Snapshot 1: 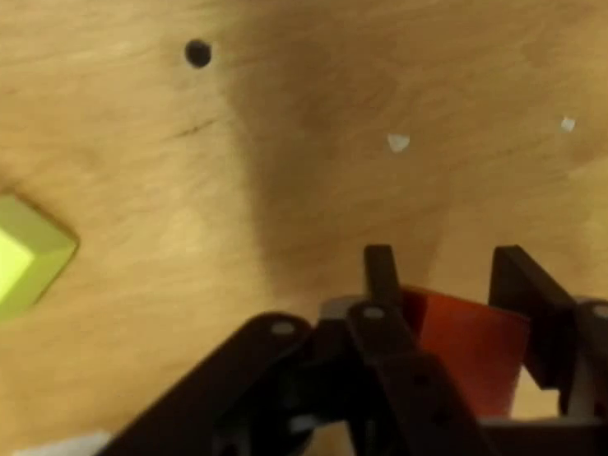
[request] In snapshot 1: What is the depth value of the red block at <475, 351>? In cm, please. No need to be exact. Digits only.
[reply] 14
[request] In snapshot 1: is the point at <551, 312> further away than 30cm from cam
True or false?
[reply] false
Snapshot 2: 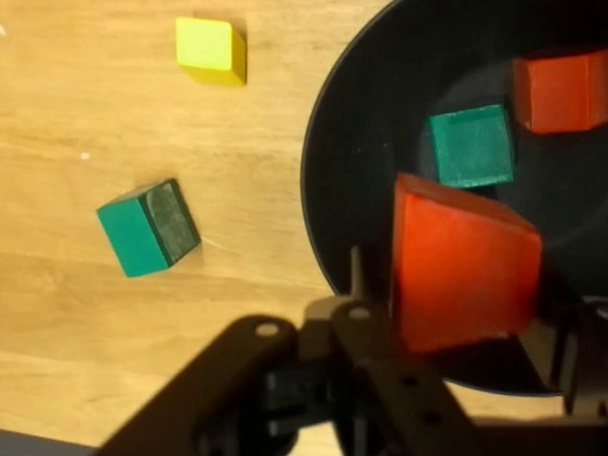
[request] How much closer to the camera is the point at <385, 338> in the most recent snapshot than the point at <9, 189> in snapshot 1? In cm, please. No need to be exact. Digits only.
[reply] 11
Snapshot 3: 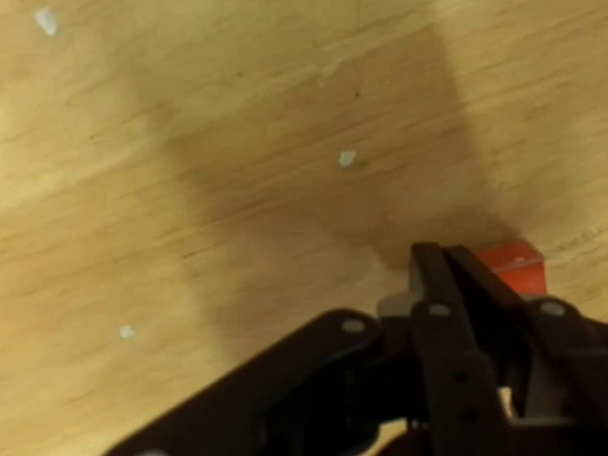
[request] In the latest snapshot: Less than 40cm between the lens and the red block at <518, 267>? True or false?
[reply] true
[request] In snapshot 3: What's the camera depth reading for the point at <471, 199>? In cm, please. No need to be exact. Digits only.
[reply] 18
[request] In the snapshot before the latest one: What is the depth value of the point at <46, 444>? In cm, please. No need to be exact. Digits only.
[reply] 45
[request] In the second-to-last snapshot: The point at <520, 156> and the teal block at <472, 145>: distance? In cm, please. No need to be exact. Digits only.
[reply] 4
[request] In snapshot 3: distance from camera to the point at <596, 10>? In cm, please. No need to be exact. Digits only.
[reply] 16
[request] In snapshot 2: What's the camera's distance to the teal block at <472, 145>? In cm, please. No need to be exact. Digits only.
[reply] 25
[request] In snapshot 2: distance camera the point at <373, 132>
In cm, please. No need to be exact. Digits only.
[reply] 27
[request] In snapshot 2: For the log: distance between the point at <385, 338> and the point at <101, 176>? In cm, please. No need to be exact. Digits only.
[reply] 27
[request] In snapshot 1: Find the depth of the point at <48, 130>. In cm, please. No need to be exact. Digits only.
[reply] 22
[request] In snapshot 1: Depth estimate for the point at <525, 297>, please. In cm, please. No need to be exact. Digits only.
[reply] 14
